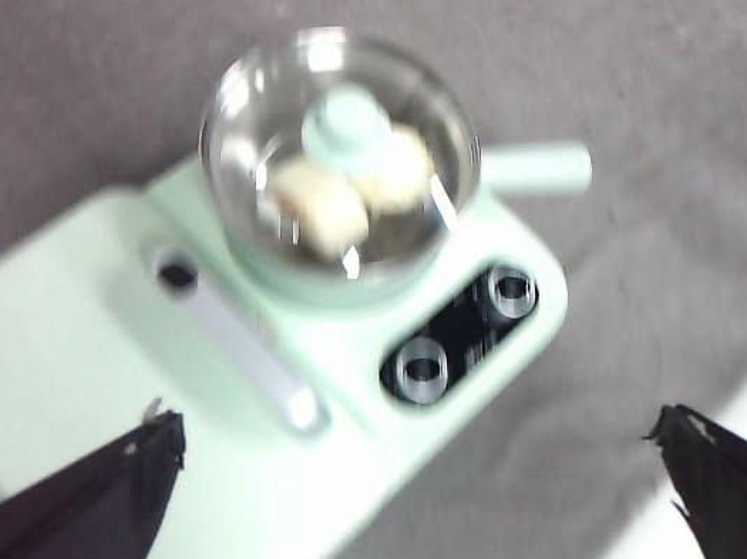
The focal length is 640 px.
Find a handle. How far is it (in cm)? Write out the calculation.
Location: (538, 167)
Endpoints: (536, 144), (536, 194)
Apparent size = 194 - 144 = 50 px
True size ≈ 3.2 cm
Depth = focal length × true size / apparent size = 640 × 3.2 / 50 = 41.0 cm
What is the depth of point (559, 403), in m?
0.495
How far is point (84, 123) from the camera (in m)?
0.497
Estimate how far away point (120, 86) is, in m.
0.511
